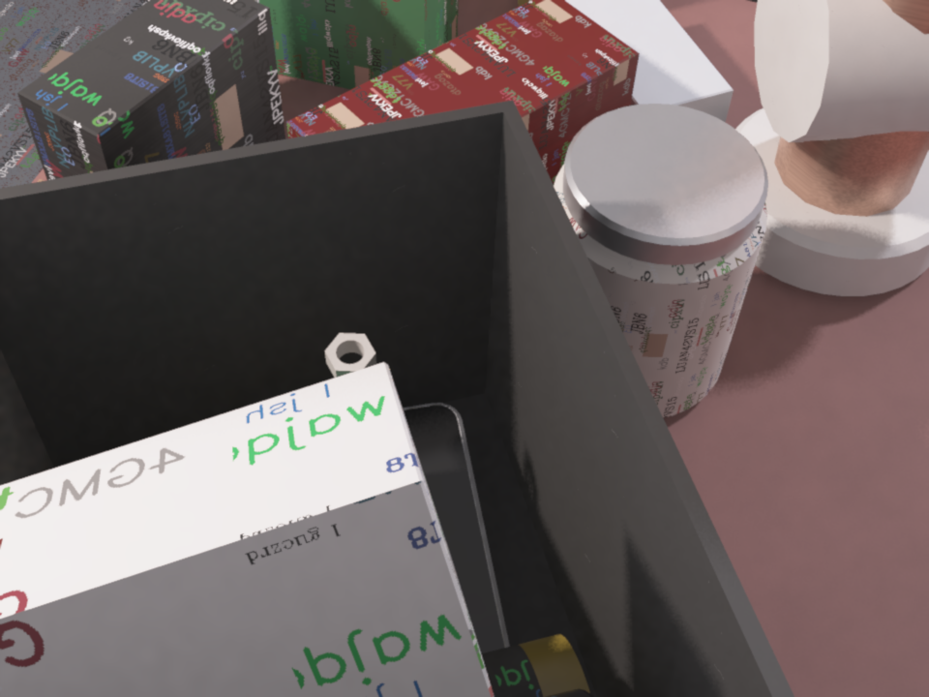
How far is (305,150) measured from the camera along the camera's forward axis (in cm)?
40.9

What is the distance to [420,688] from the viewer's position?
31.1 centimetres

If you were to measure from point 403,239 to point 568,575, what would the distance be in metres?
0.14

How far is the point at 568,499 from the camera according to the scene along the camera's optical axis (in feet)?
1.46

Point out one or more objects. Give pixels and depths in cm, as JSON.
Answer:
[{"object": "jar", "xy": [669, 235], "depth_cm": 45.6}]

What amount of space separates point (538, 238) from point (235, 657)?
0.594 ft

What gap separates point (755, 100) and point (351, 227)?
33.6 centimetres

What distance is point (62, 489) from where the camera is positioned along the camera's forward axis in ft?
1.05

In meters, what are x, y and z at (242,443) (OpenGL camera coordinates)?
(-0.059, -0.025, -0.318)

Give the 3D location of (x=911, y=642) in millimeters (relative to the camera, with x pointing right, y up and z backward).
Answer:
(180, -118, -484)

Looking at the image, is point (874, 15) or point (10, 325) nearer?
point (10, 325)

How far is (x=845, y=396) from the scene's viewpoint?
1.836ft

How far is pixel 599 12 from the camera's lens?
0.67 metres

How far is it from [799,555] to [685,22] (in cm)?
36.3

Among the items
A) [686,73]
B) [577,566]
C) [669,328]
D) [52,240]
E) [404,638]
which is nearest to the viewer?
[404,638]

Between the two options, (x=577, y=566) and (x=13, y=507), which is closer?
(x=13, y=507)

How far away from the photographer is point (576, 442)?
0.42 m

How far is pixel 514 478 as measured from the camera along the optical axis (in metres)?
0.52
